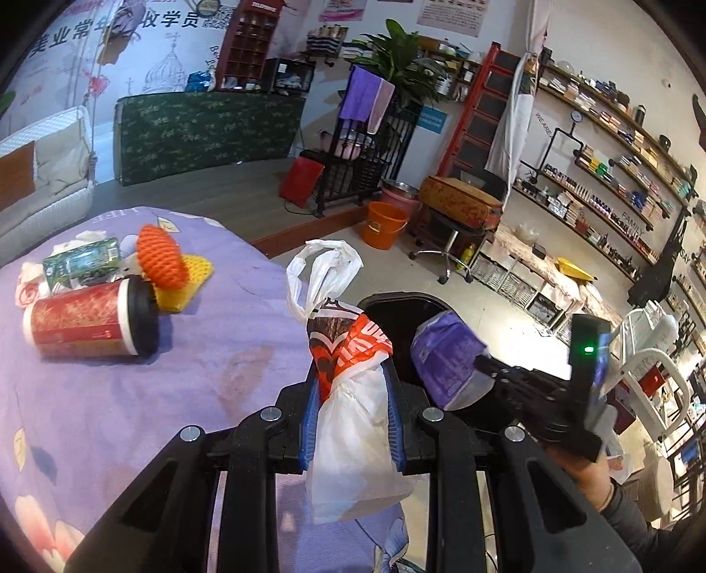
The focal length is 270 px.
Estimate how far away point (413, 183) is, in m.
2.22
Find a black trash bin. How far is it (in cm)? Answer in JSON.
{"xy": [393, 309], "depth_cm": 46.7}
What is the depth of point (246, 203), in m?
1.58
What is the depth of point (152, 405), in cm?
17.2
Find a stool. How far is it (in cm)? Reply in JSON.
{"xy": [445, 252], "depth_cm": 183.4}
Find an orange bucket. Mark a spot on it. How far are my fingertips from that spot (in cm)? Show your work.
Where the fingertips would meet: pixel (354, 366), depth ≈ 13.1 cm
Orange bucket: pixel (384, 225), depth ≈ 172.7 cm
Forward = object depth - fingertip depth = 172.7 - 13.1 = 159.6 cm
Right of the fingertips ≈ 19.5 cm
Down from the fingertips ≈ -49.7 cm
Total distance = √(forward² + right² + down²) = √(159.6² + 19.5² + (-49.7)²) = 168.3 cm
